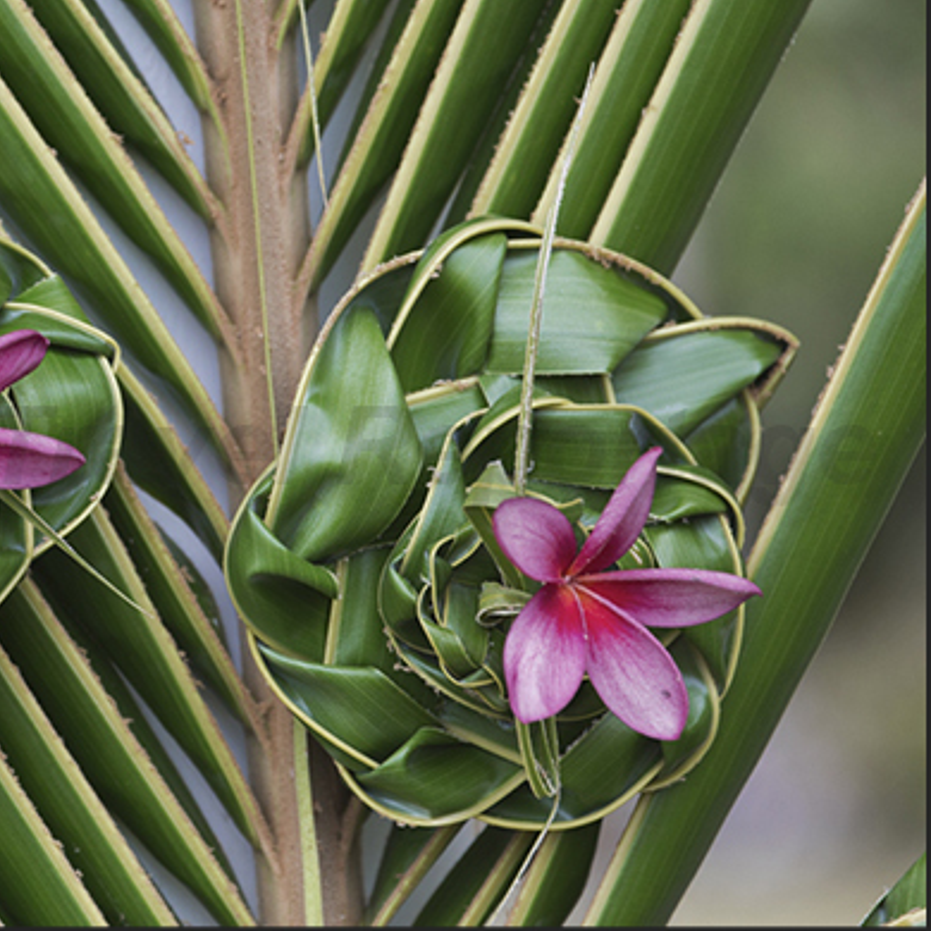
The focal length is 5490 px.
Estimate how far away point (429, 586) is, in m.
1.320
